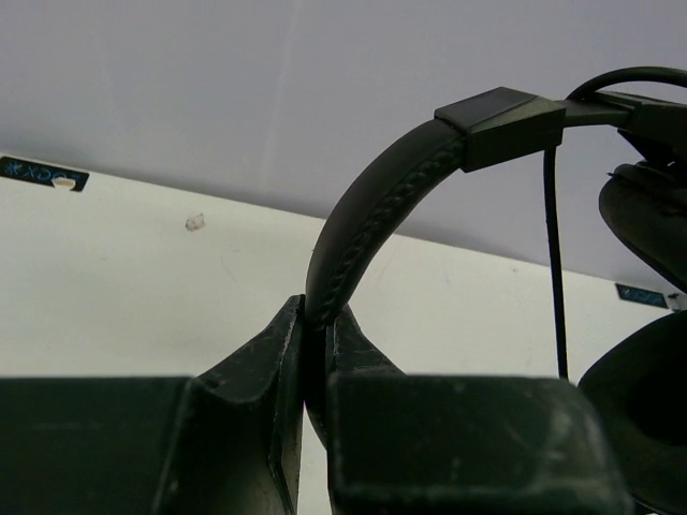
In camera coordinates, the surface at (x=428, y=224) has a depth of 25.9 inches.
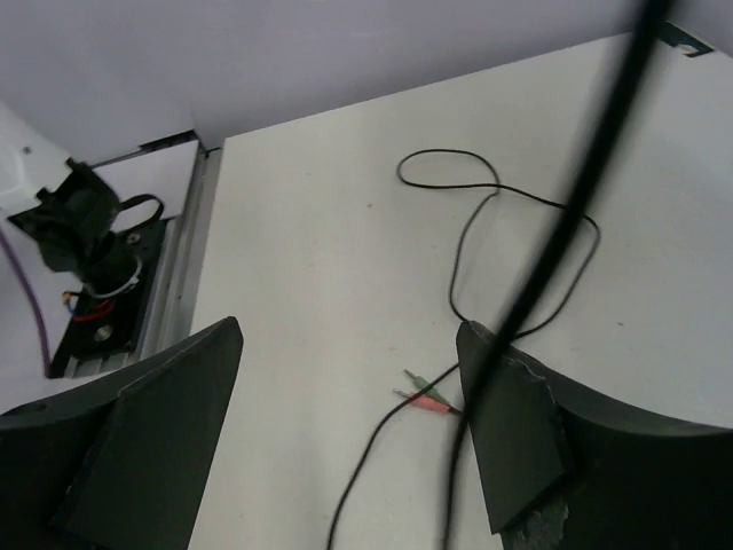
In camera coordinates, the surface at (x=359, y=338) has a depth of 16.3 inches.
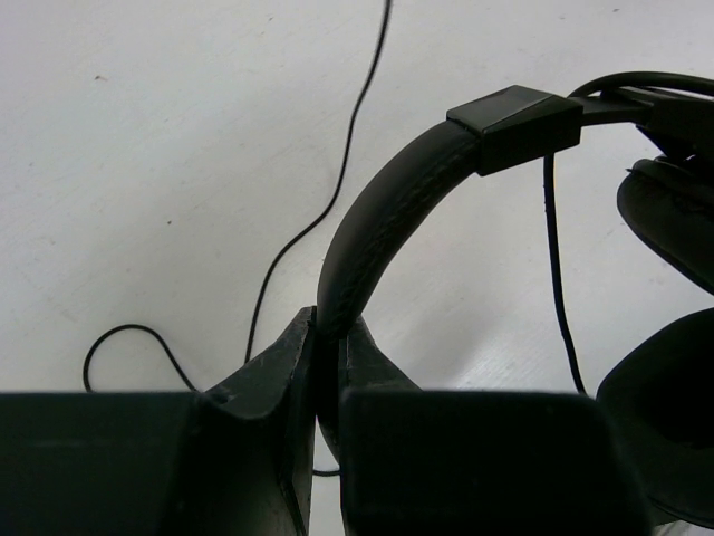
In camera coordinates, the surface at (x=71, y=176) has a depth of 13.6 inches.
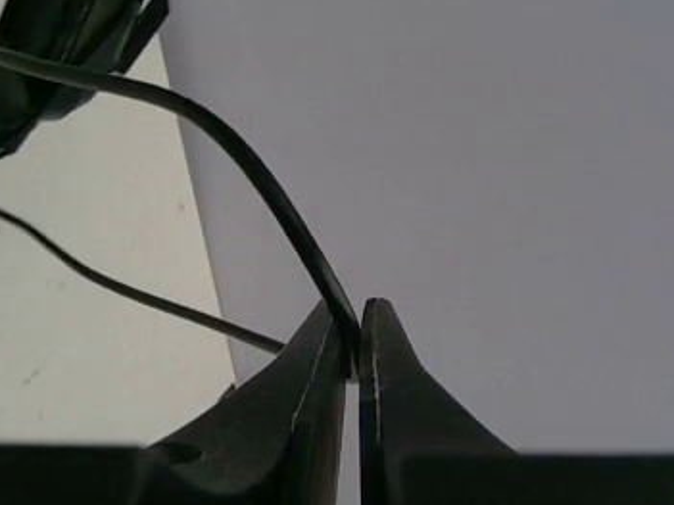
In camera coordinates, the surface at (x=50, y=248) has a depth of 22.2 inches.
